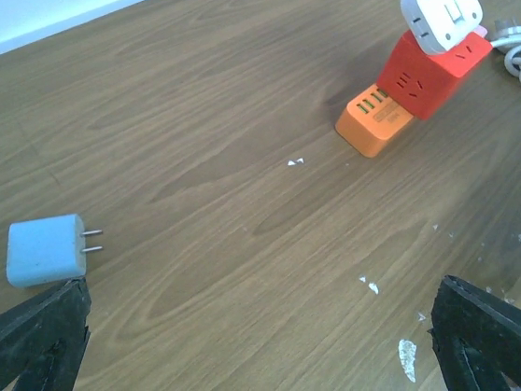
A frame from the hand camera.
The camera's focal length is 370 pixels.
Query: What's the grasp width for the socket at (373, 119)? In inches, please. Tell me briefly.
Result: The estimated width of the socket at (373, 119) is 2.0 in.
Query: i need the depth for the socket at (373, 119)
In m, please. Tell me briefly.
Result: In camera coordinates, the socket at (373, 119) has a depth of 0.328 m.
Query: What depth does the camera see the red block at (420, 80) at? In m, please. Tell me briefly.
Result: Looking through the camera, the red block at (420, 80) is about 0.309 m away.
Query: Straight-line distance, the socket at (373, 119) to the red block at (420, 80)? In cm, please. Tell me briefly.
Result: The 3D distance between the socket at (373, 119) and the red block at (420, 80) comes to 5.0 cm.
